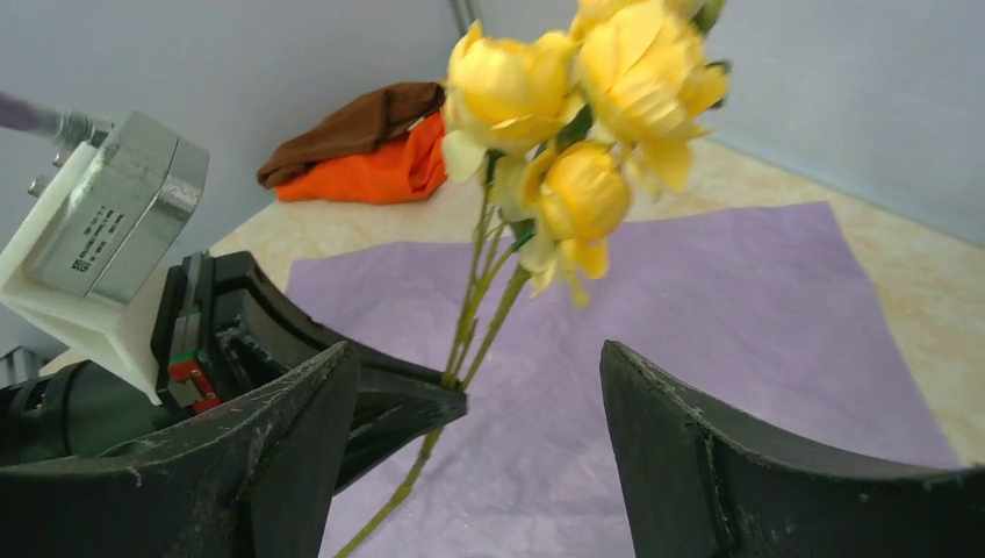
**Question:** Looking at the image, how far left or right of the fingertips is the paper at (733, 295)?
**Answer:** Right by 0.206m

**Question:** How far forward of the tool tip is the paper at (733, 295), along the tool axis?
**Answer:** 0.181m

